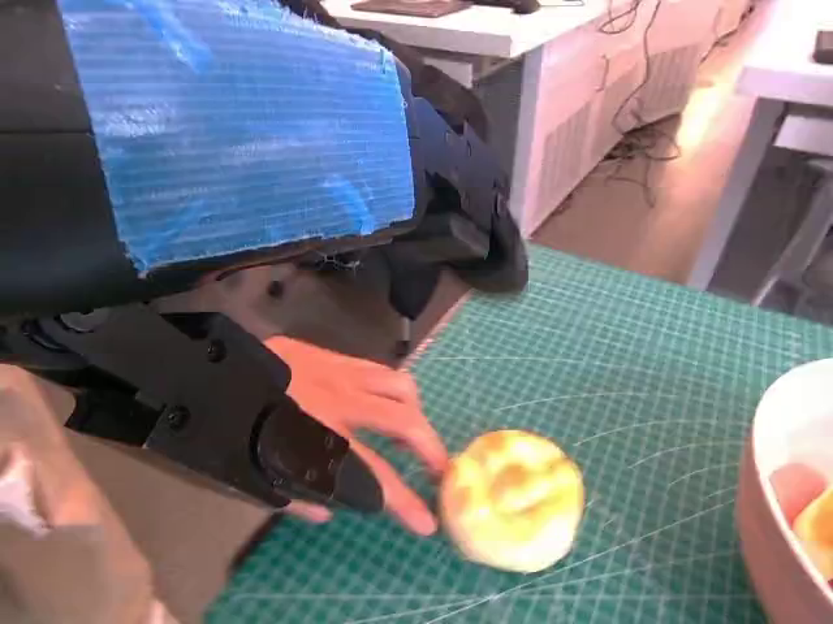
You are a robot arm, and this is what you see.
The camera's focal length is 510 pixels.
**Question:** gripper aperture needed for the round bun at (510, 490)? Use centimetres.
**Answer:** 7.4 cm.

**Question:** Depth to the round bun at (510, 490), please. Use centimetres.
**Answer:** 26.8 cm.

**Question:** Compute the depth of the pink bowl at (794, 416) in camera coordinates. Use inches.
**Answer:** 10.6 in.

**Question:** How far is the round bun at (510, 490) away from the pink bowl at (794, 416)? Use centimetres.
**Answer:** 15.7 cm.

